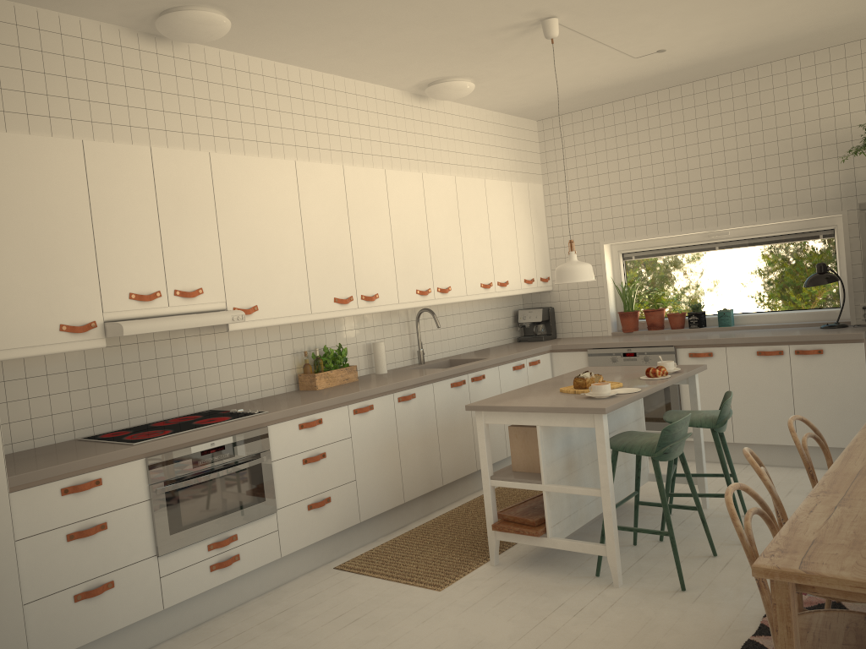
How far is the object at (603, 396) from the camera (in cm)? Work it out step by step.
Opposite edges: (585, 395), (617, 393)
Real span ≈ 15.9 cm
Apparent span = √((617 − 585)² + (395 − 393)²) = 32 px
Focal length ≈ 750 px
Distance from the camera = focal length × real span / apparent span = 750 × 15.9 / 32 = 372.7 cm
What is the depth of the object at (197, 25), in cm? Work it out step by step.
Opposite edges: (155, 22), (230, 27)
Real span ≈ 36.5 cm
Apparent span = √((230 − 155)² + (27 − 22)²) = 75 px
Distance from the camera = focal length × real span / apparent span = 750 × 36.5 / 75 = 365.0 cm
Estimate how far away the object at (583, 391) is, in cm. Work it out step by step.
Opposite edges: (559, 391), (622, 384)
Real span ≈ 34.0 cm
Apparent span = √((622 − 559)² + (391 − 384)²) = 63 px
Distance from the camera = focal length × real span / apparent span = 750 × 34.0 / 63 = 404.8 cm
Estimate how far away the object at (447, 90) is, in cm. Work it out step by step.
Opposite edges: (425, 89), (474, 89)
Real span ≈ 34.6 cm
Apparent span = 474 − 425 = 49 px
Distance from the camera = focal length × real span / apparent span = 750 × 34.6 / 49 = 529.6 cm
